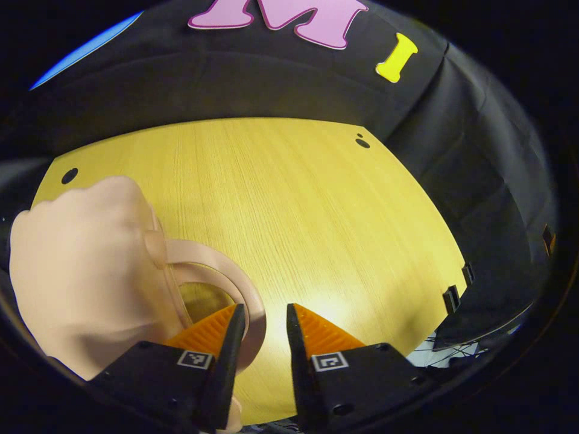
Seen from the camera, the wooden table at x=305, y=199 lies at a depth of 36 cm.
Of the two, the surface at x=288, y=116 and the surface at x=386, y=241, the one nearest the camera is the surface at x=386, y=241.
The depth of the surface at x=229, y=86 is 32 cm.
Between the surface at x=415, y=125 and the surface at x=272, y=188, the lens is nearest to the surface at x=272, y=188.
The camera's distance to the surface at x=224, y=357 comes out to 6 cm.
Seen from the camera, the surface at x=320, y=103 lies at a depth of 47 cm.
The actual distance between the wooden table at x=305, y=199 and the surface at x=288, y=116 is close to 32 cm.
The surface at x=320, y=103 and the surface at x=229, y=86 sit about 27 cm from each other.
